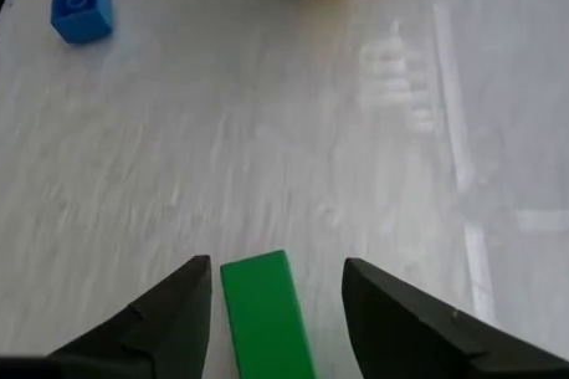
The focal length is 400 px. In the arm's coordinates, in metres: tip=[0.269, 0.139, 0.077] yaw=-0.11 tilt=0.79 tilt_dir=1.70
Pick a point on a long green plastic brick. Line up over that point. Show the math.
Long green plastic brick: at (268, 329)
Going straight down, the gripper lands at: (302, 310)
Offset right in the picture ≈ -0.013 m
Offset up in the picture ≈ -0.008 m
Picture right, in the arm's axes = (cos(yaw), sin(yaw)) = (cos(-0.11), sin(-0.11)) = (0.994, -0.110)
Picture up, in the arm's axes = (-sin(yaw), cos(yaw)) = (0.110, 0.994)
Move = offset right × picture right + offset up × picture up = -0.013 × (0.994, -0.110) + (-0.008) × (0.110, 0.994) = (-0.014, -0.007) m
Goal = tip + move = (0.269, 0.139) + (-0.014, -0.007) = (0.255, 0.132) m
Length of the move = √((-0.014)² + (-0.007)²) = 0.016 m
Lined up before moving (within 0.02 m)? 0.016 < 0.02, so yes
